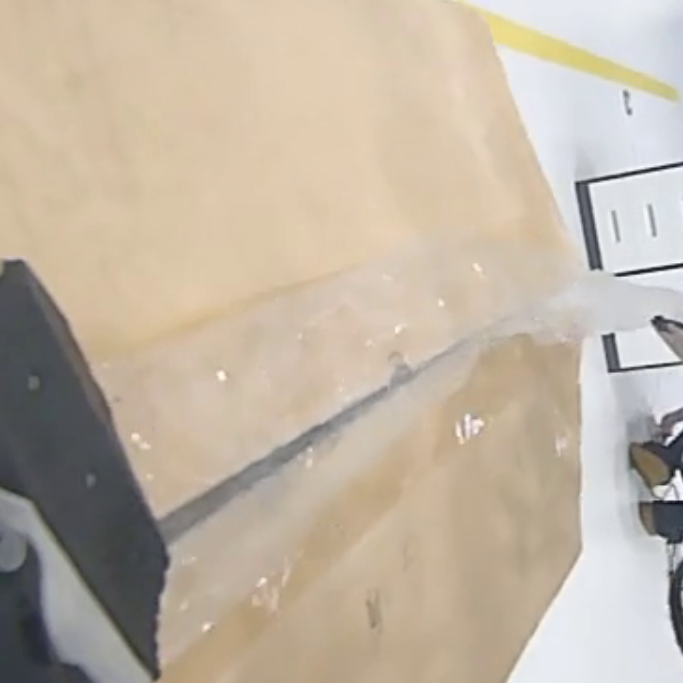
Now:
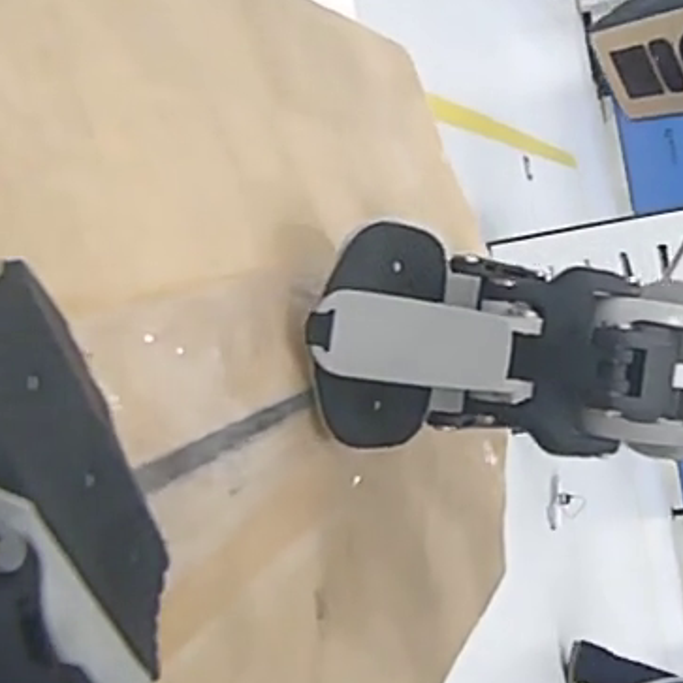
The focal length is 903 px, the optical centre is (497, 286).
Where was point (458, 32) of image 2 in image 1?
out of view
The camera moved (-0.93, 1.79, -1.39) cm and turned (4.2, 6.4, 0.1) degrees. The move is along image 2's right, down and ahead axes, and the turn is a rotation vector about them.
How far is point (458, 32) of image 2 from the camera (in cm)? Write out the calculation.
Match in image 1: out of view, so can't triangulate
Depth ≈ 355.5 cm
